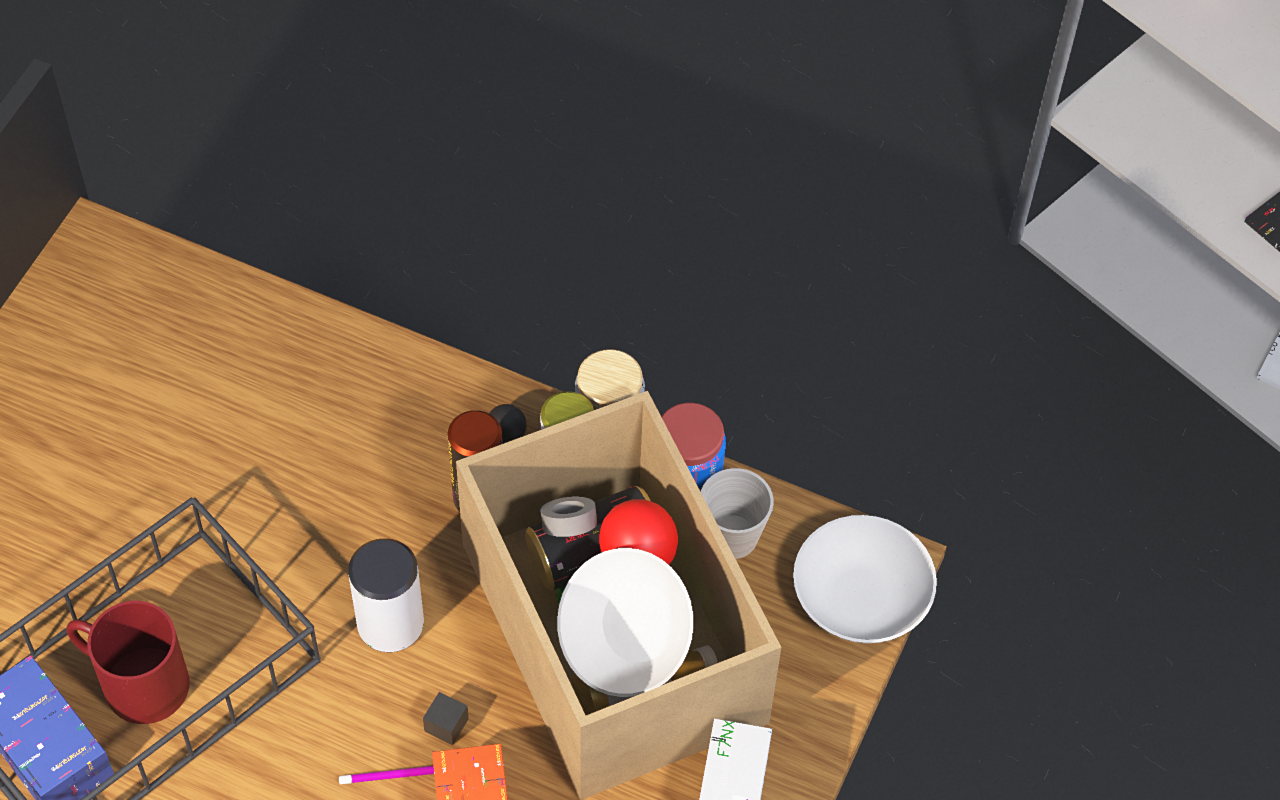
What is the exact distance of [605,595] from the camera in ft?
7.879

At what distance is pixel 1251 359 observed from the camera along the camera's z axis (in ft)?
11.403

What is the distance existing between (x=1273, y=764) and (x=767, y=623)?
1112 mm

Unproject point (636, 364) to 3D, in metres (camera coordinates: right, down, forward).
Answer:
(-0.003, -0.035, 2.521)

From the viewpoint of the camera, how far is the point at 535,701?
2464mm

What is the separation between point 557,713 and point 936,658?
0.989 m

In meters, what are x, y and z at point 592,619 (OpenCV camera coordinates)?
(-0.045, 0.208, 2.402)

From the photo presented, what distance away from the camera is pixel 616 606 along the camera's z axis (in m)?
2.400

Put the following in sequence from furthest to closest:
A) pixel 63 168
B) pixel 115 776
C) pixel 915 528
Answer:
pixel 915 528 > pixel 63 168 > pixel 115 776

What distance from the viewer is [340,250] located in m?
3.550

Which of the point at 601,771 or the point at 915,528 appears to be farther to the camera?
the point at 915,528

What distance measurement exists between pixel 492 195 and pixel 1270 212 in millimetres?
1081

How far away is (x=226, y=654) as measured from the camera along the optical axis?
248.7 centimetres

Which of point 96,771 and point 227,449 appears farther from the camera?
point 227,449

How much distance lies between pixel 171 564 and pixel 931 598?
0.759 m

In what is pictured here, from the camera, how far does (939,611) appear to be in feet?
10.747

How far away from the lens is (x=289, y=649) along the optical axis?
2412mm

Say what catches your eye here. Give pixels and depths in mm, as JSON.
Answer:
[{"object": "cup", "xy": [739, 507], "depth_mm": 2565}, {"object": "bowl", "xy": [864, 579], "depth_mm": 2541}]
